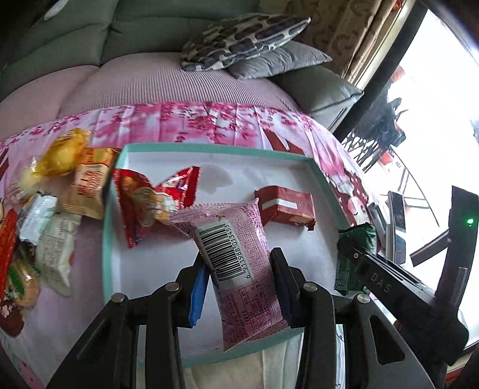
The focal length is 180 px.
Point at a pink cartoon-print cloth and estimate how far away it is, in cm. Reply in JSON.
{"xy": [213, 123], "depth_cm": 30.9}
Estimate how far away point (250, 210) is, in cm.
11.0
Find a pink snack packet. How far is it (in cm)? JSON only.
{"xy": [228, 235], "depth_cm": 9.7}
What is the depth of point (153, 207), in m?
0.133
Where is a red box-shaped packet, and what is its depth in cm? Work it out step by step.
Position in the image: (280, 204)
Edges: (283, 223), (286, 188)
Span in the image = √((286 - 283)² + (223 - 188)²) = 35 px
Actual span ≈ 4.3 cm
Distance = focal length · actual span / span in the image = 180 · 4.3 / 35 = 22.1 cm
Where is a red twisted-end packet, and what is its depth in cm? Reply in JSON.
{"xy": [145, 203], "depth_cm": 13.3}
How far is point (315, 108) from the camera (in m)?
0.525
